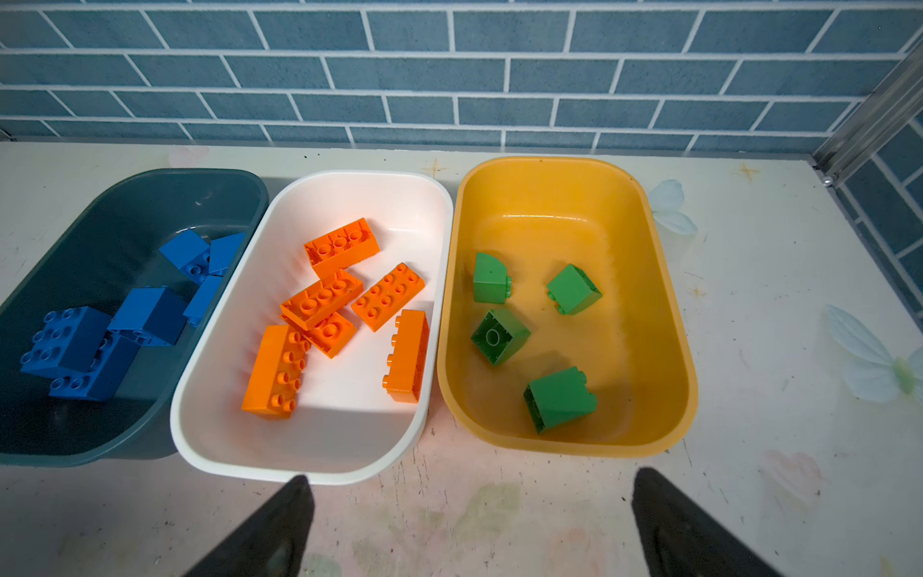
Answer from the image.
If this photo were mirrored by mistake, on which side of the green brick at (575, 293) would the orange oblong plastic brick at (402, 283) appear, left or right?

right

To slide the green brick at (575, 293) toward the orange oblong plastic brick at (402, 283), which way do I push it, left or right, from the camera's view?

left

